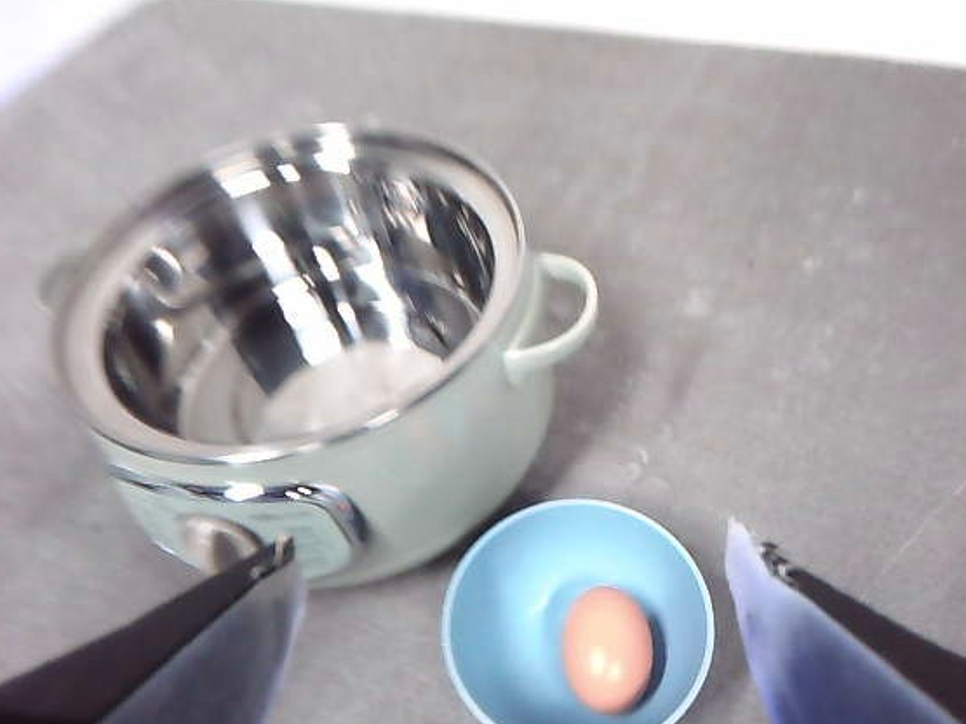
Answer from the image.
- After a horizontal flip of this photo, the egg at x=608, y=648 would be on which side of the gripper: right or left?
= left
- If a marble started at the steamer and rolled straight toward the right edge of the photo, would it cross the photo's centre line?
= yes
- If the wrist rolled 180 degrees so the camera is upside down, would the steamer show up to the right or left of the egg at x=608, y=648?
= right
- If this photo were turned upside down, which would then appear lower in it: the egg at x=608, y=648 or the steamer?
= the steamer
